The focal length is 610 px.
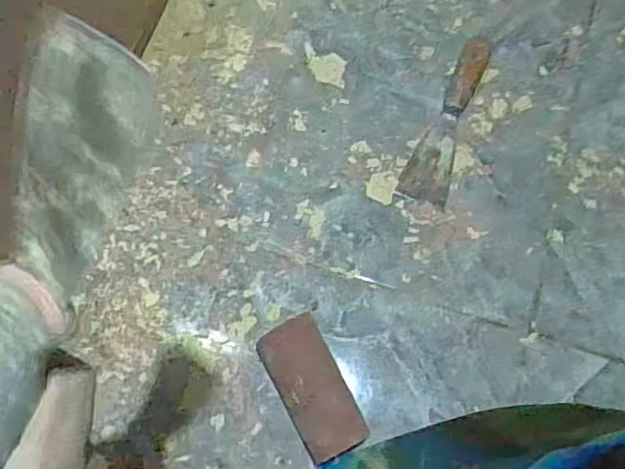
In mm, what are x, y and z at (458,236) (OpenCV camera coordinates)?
(123, 2, 514)

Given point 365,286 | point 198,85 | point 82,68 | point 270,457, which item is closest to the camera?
point 82,68

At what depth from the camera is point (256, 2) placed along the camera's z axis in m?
0.596

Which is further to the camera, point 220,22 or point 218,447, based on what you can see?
point 220,22

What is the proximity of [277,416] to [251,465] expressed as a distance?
0.133 ft

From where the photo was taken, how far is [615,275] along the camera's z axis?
50.9 cm

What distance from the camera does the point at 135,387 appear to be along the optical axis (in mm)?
475

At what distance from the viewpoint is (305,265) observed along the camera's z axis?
1.665 ft

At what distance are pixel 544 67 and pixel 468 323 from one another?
0.261 metres

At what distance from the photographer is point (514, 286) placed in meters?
0.500

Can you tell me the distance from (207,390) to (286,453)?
0.078 meters

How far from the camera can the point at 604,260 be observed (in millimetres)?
513

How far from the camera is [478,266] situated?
508 millimetres

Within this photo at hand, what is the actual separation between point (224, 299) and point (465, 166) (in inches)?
9.47

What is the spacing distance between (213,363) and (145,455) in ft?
0.277

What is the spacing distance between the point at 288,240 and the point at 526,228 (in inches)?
7.97

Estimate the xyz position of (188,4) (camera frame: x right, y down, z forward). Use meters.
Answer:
(-0.122, -0.226, 0.592)

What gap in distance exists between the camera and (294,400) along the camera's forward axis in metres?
0.470

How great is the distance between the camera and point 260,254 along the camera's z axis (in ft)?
1.673

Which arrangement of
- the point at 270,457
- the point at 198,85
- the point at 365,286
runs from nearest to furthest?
the point at 270,457
the point at 365,286
the point at 198,85

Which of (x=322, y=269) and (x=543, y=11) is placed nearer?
(x=322, y=269)

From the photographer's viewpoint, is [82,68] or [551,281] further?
[551,281]

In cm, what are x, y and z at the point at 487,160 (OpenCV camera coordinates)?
(15.5, -6.5, 54.0)
